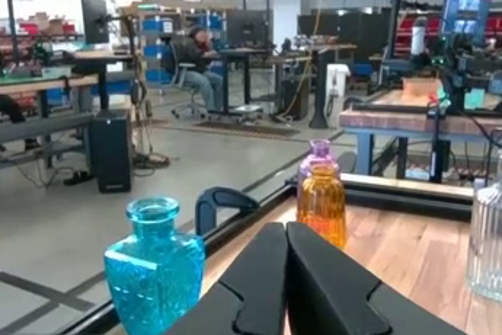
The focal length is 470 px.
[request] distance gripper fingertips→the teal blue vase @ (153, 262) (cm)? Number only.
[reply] 30.1
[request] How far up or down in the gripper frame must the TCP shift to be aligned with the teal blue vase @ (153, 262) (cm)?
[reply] 15.6 down
